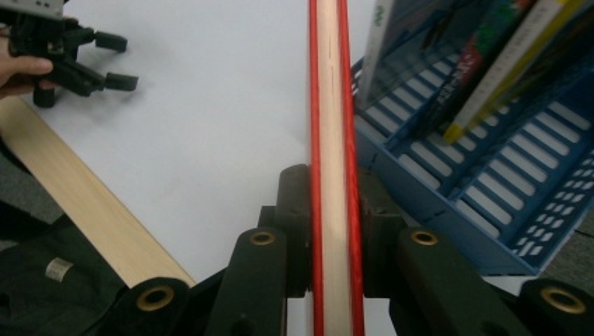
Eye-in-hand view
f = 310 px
[INFO] the spot at (538, 42) z distance from camera: 23.4 cm
[INFO] closer: the spot at (565, 132) or the spot at (140, 41): the spot at (565, 132)
[INFO] sensor-to-spot at (109, 18) distance: 49.8 cm
[INFO] the spot at (181, 167) depth value: 39.8 cm
[INFO] the spot at (318, 149) depth (from camera): 8.9 cm
[INFO] depth at the spot at (157, 216): 37.8 cm
[INFO] distance between the spot at (140, 41) and the spot at (565, 132): 60.9 cm
[INFO] real distance the spot at (538, 42) to the spot at (109, 18): 58.1 cm
